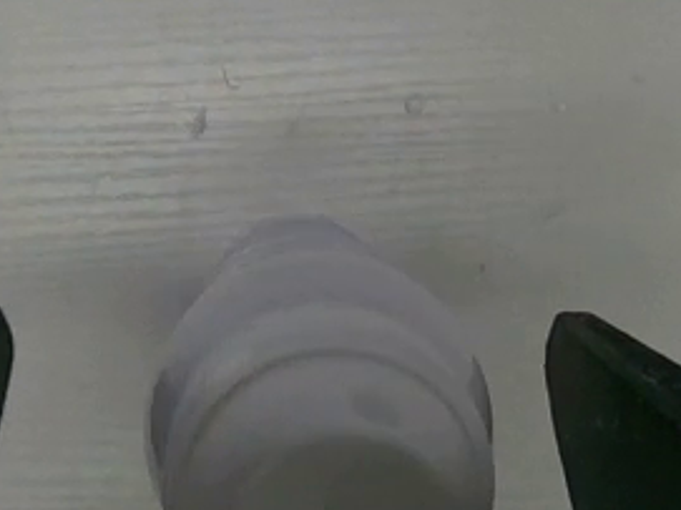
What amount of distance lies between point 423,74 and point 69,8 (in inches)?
3.30

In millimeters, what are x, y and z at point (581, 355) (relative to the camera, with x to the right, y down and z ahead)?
(33, 14, 135)

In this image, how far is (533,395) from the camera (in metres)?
0.24

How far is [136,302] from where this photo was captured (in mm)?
230

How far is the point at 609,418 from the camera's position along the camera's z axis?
12.4 cm

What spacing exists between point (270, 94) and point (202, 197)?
0.03m

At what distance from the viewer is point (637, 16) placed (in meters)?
0.23

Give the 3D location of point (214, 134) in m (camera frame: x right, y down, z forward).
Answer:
(-0.029, -0.028, 0.228)

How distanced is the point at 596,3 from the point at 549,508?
121 mm

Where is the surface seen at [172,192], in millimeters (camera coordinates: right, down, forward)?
(-39, -15, 229)

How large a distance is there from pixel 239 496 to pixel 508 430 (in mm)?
165

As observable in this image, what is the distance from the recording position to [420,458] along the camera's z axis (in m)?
0.08

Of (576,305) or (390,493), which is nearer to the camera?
(390,493)

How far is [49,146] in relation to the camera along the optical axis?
226mm

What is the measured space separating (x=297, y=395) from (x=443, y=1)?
16.4 centimetres

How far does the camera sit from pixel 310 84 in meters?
0.23

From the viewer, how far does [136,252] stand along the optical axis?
0.23 m

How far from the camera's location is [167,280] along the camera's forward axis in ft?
0.76

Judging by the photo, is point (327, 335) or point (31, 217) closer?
point (327, 335)

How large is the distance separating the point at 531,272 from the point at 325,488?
0.16 meters

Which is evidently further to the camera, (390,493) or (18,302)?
(18,302)
